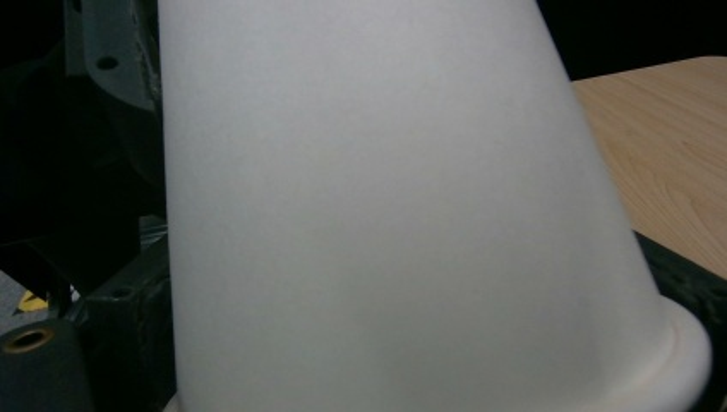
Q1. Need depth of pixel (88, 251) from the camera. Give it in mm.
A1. Looks like 346mm.

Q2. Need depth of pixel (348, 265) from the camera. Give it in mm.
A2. Looks like 54mm.

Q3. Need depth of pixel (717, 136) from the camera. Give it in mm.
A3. Looks like 329mm.

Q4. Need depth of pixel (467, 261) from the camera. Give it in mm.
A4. Looks like 54mm.

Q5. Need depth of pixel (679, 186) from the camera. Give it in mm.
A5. Looks like 285mm.

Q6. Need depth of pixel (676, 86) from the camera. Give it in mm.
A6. Looks like 410mm.

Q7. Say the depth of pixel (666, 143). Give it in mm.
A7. Roughly 332mm.

